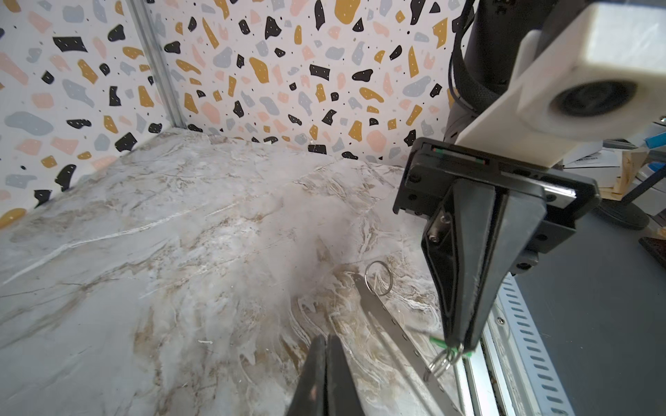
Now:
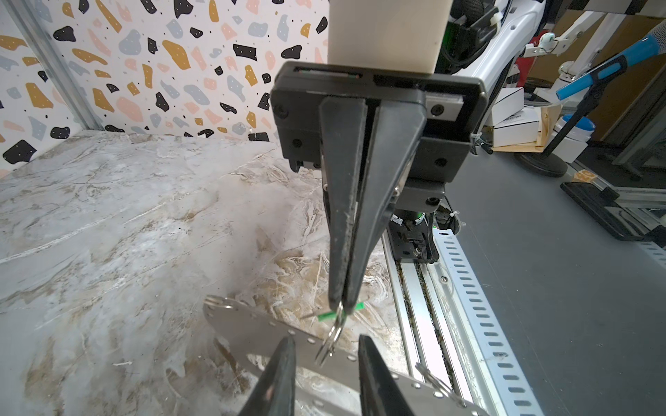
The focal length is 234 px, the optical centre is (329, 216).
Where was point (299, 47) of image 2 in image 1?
[370, 71]
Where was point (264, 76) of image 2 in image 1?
[333, 94]
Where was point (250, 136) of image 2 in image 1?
[309, 147]
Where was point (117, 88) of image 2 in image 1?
[204, 94]
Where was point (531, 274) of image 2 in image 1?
[598, 334]
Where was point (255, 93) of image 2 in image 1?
[321, 109]
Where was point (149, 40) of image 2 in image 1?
[238, 56]
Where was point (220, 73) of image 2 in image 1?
[293, 88]
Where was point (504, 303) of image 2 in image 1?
[565, 359]
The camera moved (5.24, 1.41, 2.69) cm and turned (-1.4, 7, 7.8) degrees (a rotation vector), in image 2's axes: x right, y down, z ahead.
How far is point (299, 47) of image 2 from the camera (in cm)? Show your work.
Match in image 1: (370, 71)
Lens distortion: small, but non-square pixels can throw off triangulation
Estimated depth ~ 54.1 cm
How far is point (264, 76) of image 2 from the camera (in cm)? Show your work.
Match in image 1: (333, 94)
Lens distortion: small, but non-square pixels can throw off triangulation
Estimated depth ~ 57.8 cm
